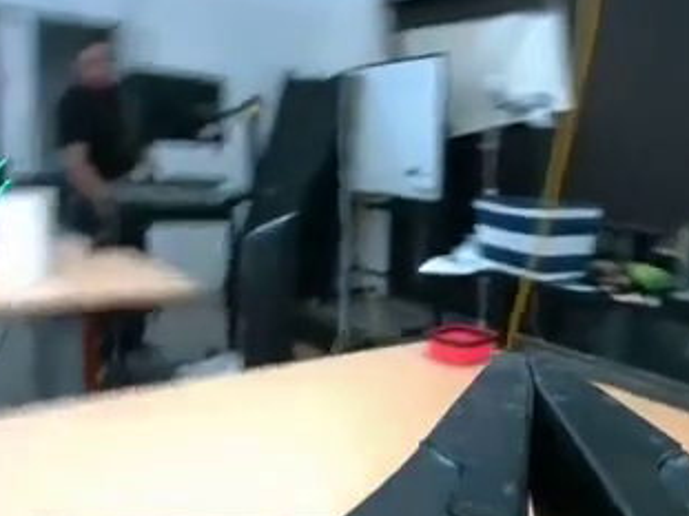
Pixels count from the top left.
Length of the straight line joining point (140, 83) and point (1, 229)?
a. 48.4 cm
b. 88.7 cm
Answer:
b
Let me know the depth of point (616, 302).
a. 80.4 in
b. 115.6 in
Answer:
a
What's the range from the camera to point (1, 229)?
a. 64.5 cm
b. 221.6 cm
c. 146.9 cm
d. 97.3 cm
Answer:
b
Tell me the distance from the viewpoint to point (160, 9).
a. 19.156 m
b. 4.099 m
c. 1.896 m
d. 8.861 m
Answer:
b
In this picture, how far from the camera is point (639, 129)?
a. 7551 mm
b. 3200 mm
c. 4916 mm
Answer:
b
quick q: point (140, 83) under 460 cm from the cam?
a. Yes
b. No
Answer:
a
